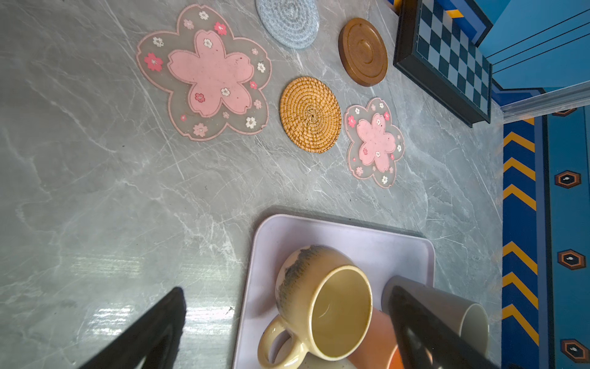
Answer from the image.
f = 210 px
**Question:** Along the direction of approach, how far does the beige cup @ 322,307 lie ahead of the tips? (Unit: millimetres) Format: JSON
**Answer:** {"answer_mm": 99}

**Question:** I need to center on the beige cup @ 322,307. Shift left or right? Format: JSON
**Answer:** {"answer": "right"}

